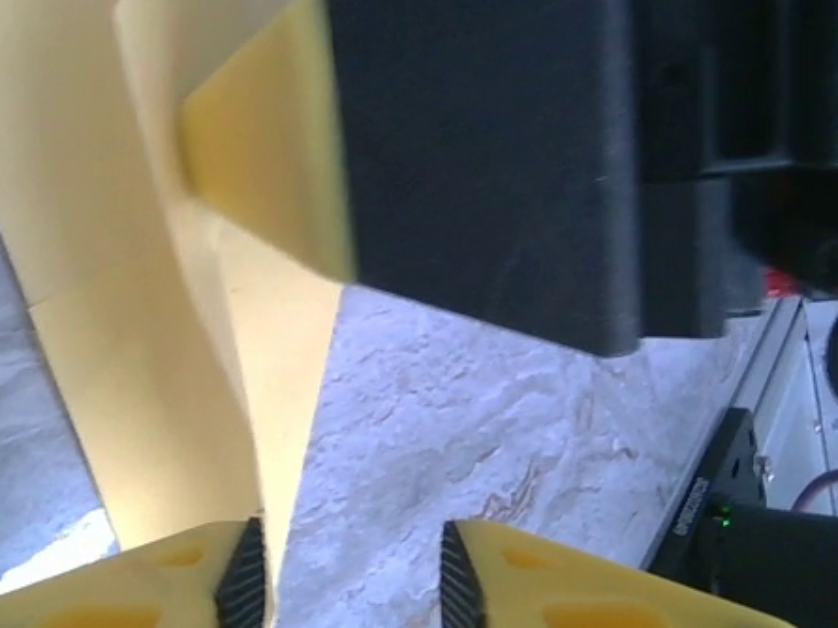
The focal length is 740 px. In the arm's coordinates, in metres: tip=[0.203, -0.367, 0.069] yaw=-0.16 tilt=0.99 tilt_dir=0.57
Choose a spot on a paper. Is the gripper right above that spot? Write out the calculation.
Paper: at (89, 57)
Going straight down, the gripper lands at: (114, 512)
Offset right in the image ≈ -0.011 m
Offset up in the image ≈ 0.080 m
Image right, in the arm's axes = (cos(yaw), sin(yaw)) = (cos(-0.16), sin(-0.16)) = (0.987, -0.159)
Image up, in the arm's axes = (-sin(yaw), cos(yaw)) = (0.159, 0.987)
Move = offset right × image right + offset up × image up = -0.011 × (0.987, -0.159) + 0.080 × (0.159, 0.987) = (0.002, 0.081) m
Target = tip + move = (0.203, -0.367) + (0.002, 0.081) = (0.205, -0.286) m
Length of the move = √(0.002² + 0.081²) = 0.081 m
Lined up (within 0.02 m)? 0.081 ≥ 0.02, so no
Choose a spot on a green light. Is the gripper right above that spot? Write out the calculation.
Green light: at (726, 521)
Going straight down, the gripper lands at: (114, 512)
Offset right in the image ≈ 0.301 m
Offset up in the image ≈ -0.039 m
Image right, in the arm's axes = (cos(yaw), sin(yaw)) = (cos(-0.16), sin(-0.16)) = (0.987, -0.159)
Image up, in the arm's axes = (-sin(yaw), cos(yaw)) = (0.159, 0.987)
Move = offset right × image right + offset up × image up = 0.301 × (0.987, -0.159) + (-0.039) × (0.159, 0.987) = (0.291, -0.086) m
Target = tip + move = (0.203, -0.367) + (0.291, -0.086) = (0.494, -0.453) m
Length of the move = √(0.291² + (-0.086)²) = 0.303 m
Lined up (within 0.02 m)? 0.303 ≥ 0.02, so no
